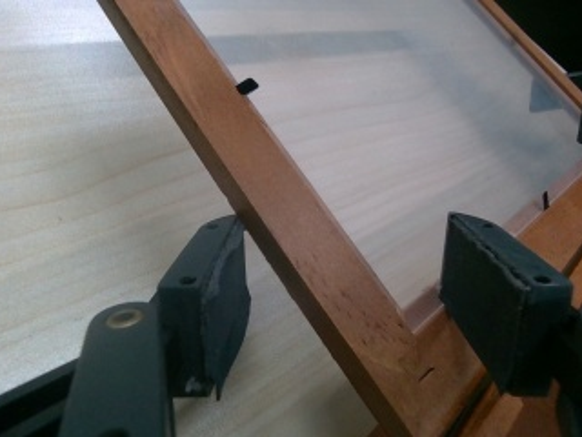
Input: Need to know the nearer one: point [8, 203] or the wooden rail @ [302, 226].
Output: the wooden rail @ [302, 226]
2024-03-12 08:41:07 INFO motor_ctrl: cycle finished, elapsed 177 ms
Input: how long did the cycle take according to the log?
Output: the cycle took 177 ms.
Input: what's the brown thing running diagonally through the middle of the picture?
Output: the side of a wooden frame
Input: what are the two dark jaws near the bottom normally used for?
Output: they're used for gripping and holding things.
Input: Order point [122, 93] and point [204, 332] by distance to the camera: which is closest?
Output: point [204, 332]
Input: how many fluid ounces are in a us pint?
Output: there are 16 us fluid ounces in a us pint.
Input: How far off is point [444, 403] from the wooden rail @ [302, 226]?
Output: 4.7 cm
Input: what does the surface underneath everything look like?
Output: it's a pale surface with a light wood grain.
